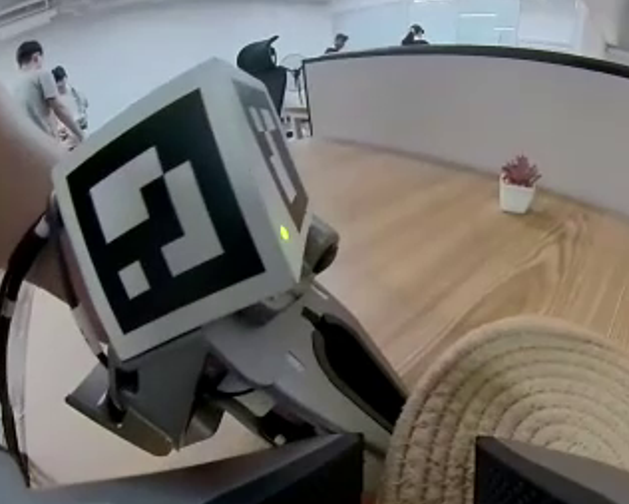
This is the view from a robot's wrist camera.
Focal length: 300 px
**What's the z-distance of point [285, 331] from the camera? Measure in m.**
Estimated at 0.135 m.

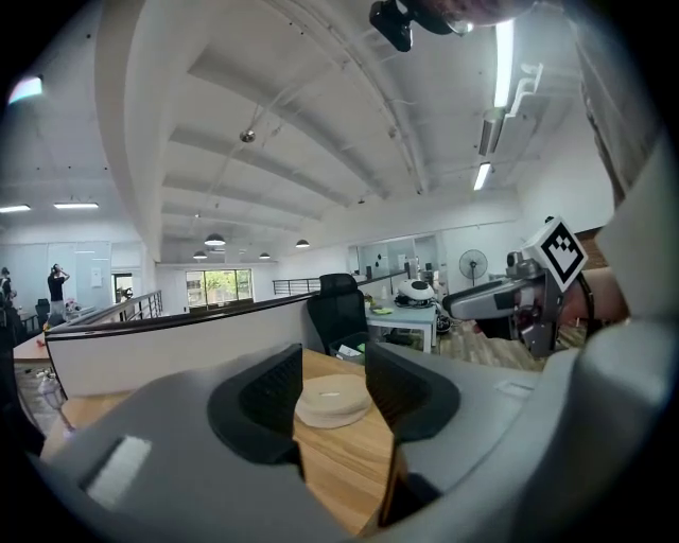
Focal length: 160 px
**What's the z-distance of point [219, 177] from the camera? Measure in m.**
Estimated at 3.062 m.

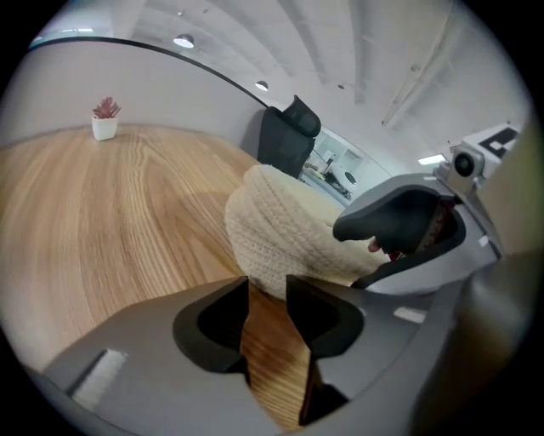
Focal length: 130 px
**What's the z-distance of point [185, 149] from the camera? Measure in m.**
Estimated at 0.257 m.

